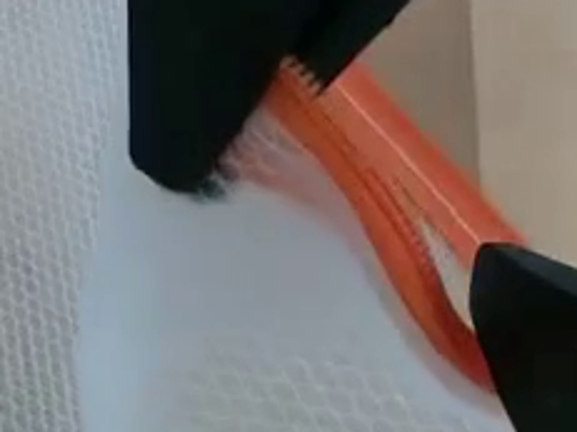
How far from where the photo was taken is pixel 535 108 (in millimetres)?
259

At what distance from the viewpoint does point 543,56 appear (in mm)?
268

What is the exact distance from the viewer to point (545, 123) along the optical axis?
258mm

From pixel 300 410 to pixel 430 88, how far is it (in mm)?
107

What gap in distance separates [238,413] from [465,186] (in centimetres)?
9.3

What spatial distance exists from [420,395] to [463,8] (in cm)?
12.8

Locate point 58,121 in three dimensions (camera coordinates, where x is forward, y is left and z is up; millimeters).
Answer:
(220, 65, 27)

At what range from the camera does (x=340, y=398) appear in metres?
0.204

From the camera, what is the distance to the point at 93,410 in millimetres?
194

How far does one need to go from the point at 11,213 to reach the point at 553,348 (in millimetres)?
151

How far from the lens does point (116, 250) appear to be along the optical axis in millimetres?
208

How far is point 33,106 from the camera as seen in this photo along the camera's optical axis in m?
0.221

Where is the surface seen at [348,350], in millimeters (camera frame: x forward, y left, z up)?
(206, -13, -32)

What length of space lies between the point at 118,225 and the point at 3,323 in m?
0.039

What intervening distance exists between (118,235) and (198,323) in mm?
31

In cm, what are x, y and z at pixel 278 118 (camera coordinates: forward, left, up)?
(11.4, 0.2, 1.4)

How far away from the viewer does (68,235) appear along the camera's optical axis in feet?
0.684

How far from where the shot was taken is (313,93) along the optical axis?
4.51 inches
